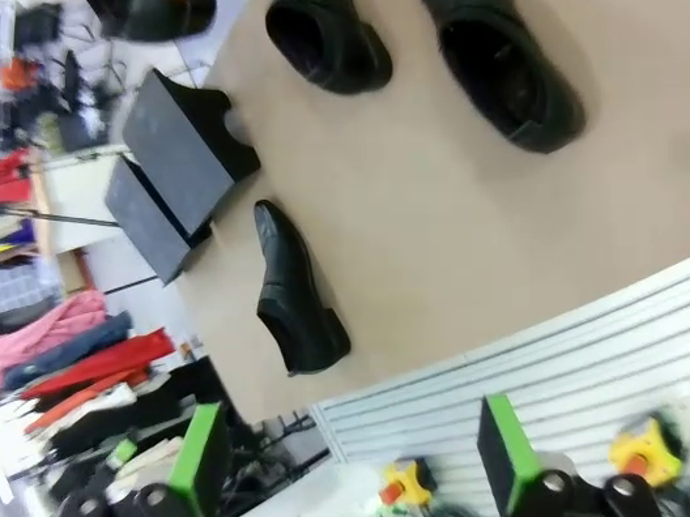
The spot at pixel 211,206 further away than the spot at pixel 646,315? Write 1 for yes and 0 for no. 1
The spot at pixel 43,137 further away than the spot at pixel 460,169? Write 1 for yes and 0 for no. 1
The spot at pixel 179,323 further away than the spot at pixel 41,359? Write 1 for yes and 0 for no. 1
